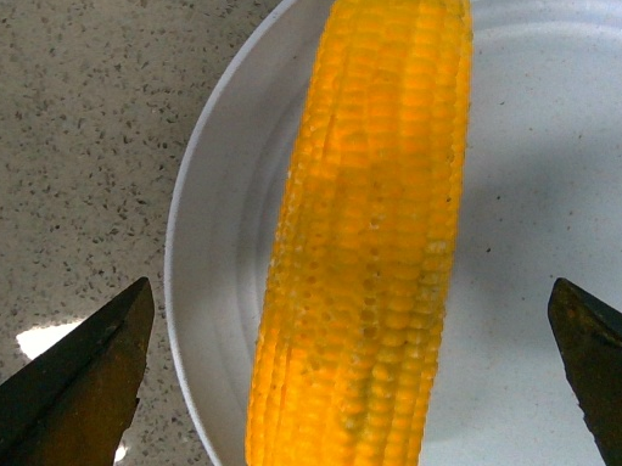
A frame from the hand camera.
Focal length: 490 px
**To reach the corn, how far do I go left or right, up or down, forward or back? Report lengths in m. Just the number. Positive means right and up and forward.**
0.007, 0.004, 0.013

